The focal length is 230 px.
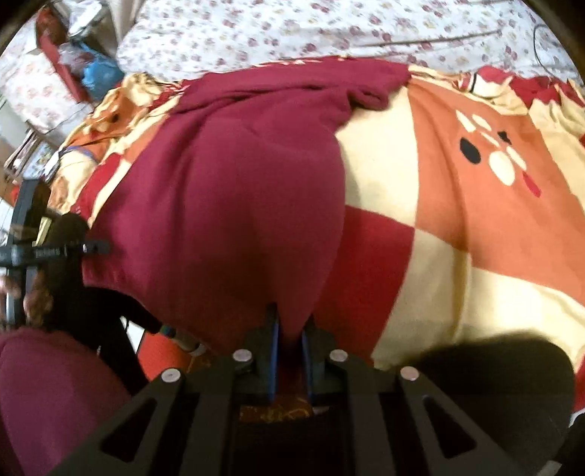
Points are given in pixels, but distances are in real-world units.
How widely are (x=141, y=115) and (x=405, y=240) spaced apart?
0.743 metres

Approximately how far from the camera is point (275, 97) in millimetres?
243

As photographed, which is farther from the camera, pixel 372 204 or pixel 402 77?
pixel 402 77

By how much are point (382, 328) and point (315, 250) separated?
0.069m

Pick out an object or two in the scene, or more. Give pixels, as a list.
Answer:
- blanket [483,174]
- white floral sheet [333,28]

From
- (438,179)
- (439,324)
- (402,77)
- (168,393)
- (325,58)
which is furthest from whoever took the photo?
(325,58)

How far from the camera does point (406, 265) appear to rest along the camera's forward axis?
144 mm

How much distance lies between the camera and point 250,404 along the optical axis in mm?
61

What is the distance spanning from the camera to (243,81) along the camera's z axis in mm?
290

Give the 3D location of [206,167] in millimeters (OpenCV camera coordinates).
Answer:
(-83, -69, 205)

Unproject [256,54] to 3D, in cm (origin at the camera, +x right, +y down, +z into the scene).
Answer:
(-8.5, -47.1, 44.5)

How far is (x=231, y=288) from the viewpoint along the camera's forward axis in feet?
0.489

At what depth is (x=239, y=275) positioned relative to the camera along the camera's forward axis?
0.490 ft

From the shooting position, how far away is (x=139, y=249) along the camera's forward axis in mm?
204

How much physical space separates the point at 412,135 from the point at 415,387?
0.700ft

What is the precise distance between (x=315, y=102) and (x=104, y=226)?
30.8cm

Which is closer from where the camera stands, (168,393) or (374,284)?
(168,393)

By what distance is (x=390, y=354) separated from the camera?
13.1 centimetres
